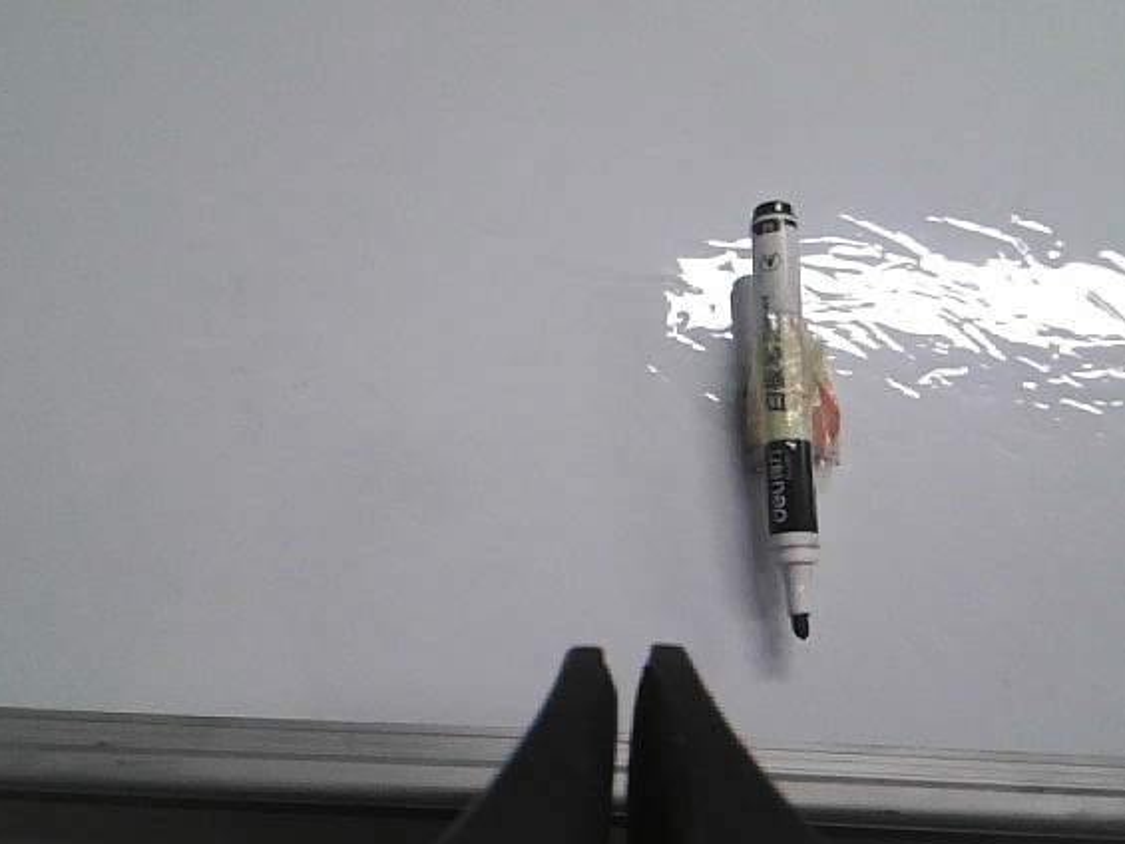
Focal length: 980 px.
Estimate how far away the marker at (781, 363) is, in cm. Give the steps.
Actual span ≈ 13.3 cm
Edges: (774, 201), (793, 629)
Span in pixels = √((793 - 774)² + (629 - 201)²) = 428 px
Depth = focal length × actual span / span in pixels = 980 × 13.3 / 428 = 30.5 cm
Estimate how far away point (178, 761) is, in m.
0.273
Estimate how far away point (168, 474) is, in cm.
30.2
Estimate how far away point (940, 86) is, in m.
0.366
